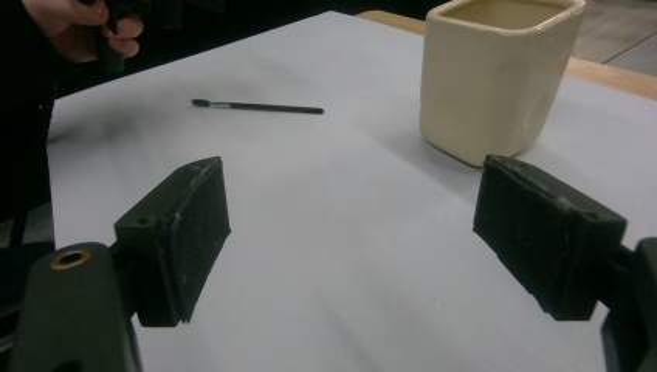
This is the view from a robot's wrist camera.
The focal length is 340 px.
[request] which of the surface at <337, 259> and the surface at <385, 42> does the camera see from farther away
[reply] The surface at <385, 42> is the farther one.
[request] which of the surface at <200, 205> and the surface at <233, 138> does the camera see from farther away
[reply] The surface at <233, 138> is the farther one.
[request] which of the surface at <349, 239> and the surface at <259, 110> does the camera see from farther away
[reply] The surface at <259, 110> is the farther one.
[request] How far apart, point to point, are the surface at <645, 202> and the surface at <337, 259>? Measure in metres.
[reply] 0.210 metres
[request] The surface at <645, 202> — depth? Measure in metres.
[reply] I'd say 0.224 metres.
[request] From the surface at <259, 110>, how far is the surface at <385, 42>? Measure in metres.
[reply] Estimated: 0.233 metres.
